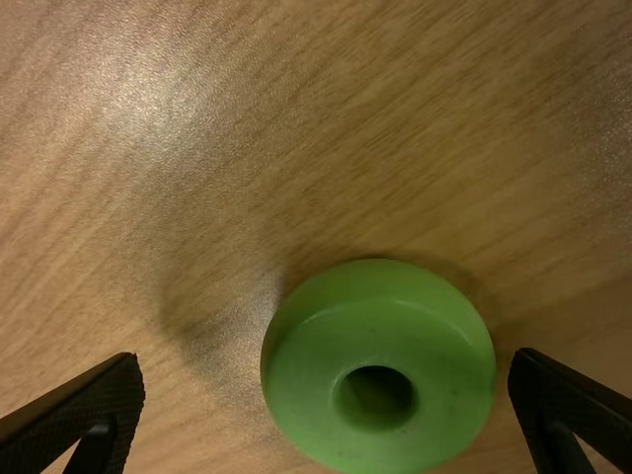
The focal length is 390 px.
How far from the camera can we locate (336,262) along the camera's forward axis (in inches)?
3.65

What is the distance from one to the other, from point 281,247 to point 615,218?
7.4cm

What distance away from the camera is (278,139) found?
0.084 meters

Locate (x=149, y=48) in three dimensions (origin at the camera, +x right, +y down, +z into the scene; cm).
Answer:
(-3.5, -3.9, 8.0)

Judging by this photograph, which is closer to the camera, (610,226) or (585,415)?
(585,415)

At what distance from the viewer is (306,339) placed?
0.078 m

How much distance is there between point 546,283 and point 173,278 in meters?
0.091

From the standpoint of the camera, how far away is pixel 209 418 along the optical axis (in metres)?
0.114

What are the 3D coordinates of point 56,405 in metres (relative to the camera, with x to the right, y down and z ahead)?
(-0.044, 0.028, 0.063)

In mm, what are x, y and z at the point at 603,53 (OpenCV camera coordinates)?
(54, -34, 73)

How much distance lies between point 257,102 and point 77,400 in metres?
0.065

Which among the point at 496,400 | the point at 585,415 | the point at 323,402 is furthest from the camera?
the point at 496,400

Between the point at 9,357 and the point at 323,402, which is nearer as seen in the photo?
the point at 323,402

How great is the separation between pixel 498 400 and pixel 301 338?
0.061 metres

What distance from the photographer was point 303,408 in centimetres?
8.3

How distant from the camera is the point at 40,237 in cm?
9.8

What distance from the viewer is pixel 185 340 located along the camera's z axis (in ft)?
0.343

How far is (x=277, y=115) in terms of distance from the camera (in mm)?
82

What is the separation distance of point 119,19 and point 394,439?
0.348 feet

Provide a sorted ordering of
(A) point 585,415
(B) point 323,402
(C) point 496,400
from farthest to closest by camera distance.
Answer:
(C) point 496,400
(B) point 323,402
(A) point 585,415

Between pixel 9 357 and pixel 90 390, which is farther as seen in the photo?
pixel 9 357

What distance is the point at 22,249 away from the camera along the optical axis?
0.099 meters
